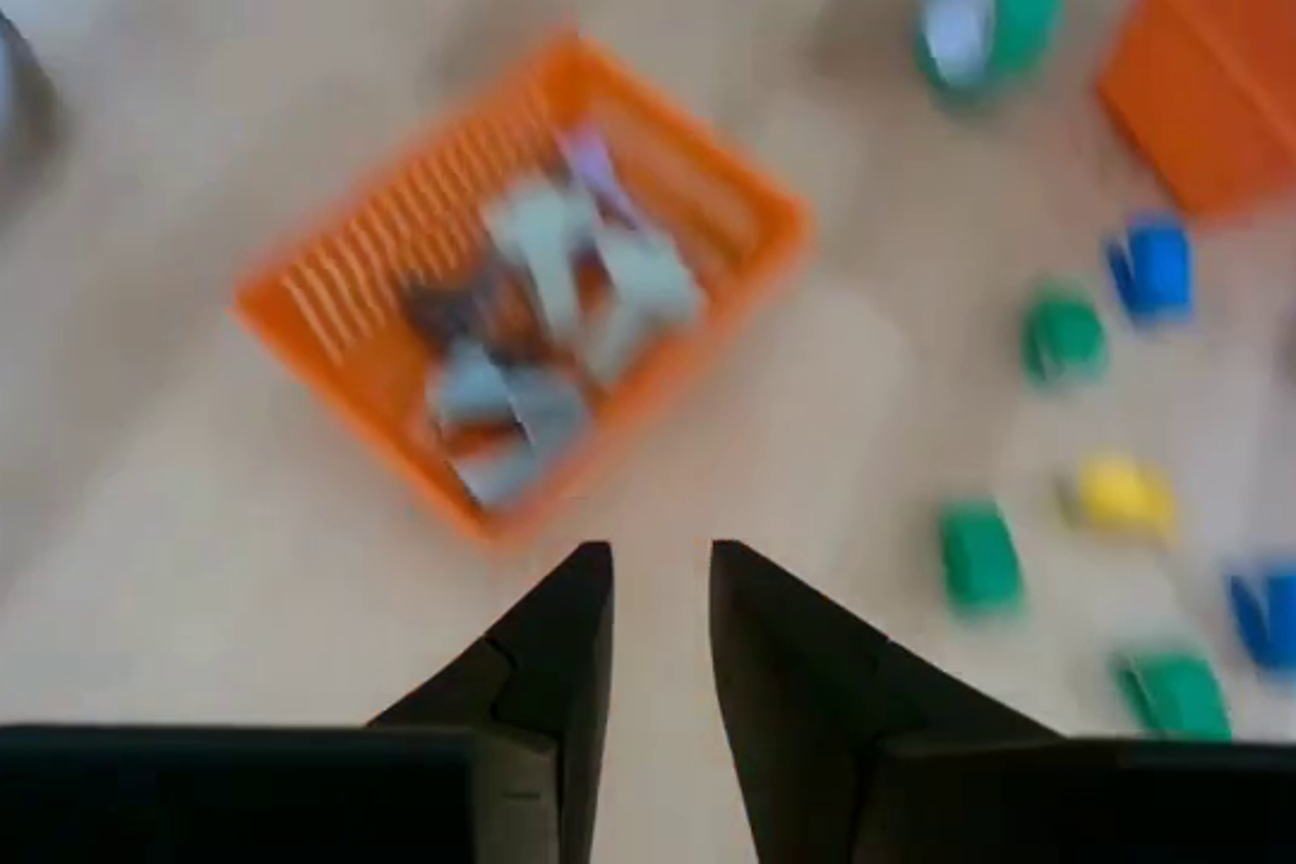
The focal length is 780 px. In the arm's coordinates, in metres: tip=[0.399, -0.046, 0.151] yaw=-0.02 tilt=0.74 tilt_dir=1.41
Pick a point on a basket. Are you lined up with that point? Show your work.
Basket: at (320, 303)
Spot straight below the gripper: (559, 679)
Error right in the picture ≈ -0.083 m
Error up in the picture ≈ 0.115 m
Picture right, in the arm's axes = (cos(yaw), sin(yaw)) = (cos(-0.02), sin(-0.02)) = (1.000, -0.020)
Picture up, in the arm's axes = (-sin(yaw), cos(yaw)) = (0.020, 1.000)
Move = error right × picture right + error up × picture up = -0.083 × (1.000, -0.020) + 0.115 × (0.020, 1.000) = (-0.081, 0.117) m
Target = tip + move = (0.399, -0.046) + (-0.081, 0.117) = (0.318, 0.071) m
Length of the move = √((-0.081)² + 0.117²) = 0.142 m
Lined up (within 0.02 m)? 0.142 ≥ 0.02, so no
